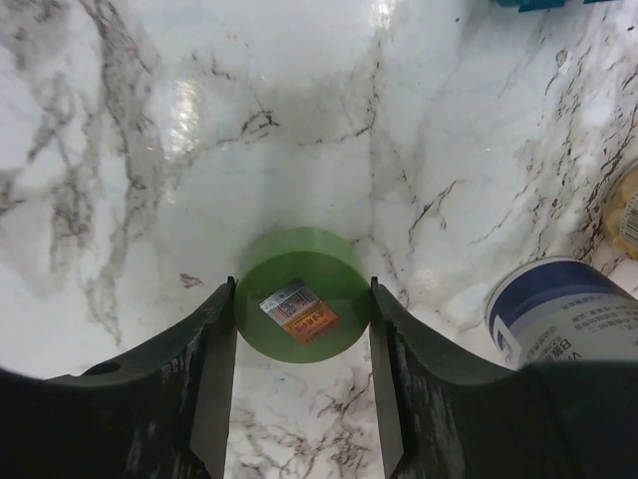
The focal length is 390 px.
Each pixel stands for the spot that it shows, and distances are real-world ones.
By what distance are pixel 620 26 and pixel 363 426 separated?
0.193 meters

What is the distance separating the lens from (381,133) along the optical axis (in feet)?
0.443

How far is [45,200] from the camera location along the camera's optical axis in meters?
0.142

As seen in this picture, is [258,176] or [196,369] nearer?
[196,369]

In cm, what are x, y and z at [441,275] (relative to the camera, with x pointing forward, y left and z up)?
(16.1, -4.9, -1.4)

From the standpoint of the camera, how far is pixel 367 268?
0.158m

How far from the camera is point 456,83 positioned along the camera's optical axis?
129 millimetres

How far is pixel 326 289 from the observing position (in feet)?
0.442

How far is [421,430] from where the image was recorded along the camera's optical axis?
0.220ft

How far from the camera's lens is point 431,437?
0.062 meters

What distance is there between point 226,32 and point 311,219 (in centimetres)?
6.8

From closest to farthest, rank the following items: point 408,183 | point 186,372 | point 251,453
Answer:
1. point 186,372
2. point 408,183
3. point 251,453

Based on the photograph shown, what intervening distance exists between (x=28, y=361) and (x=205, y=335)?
135mm

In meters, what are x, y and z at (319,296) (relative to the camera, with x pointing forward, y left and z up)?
(0.136, 0.001, -0.019)

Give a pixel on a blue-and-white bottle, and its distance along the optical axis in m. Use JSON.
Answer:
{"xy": [558, 314], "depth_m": 0.132}

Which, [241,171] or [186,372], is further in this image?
[241,171]

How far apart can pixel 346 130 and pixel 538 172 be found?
0.073m

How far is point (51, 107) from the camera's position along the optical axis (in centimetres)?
12.9
